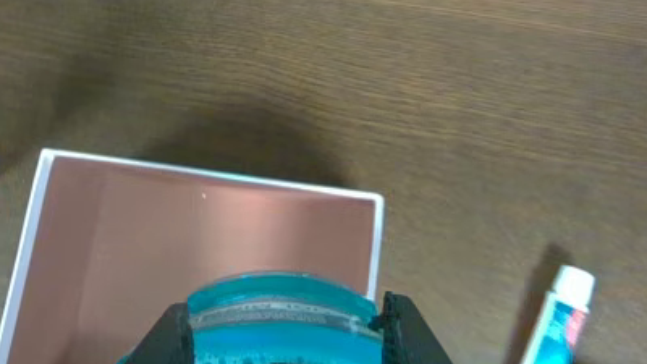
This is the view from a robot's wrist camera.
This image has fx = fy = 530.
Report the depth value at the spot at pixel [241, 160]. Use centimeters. 37.6 centimeters
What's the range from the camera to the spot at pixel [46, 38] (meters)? 0.389 meters
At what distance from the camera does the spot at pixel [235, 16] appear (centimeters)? 39.2 centimeters
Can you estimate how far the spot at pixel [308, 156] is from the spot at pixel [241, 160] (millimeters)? 48 millimeters
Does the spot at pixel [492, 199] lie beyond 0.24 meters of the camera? yes
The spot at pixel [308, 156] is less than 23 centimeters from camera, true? no
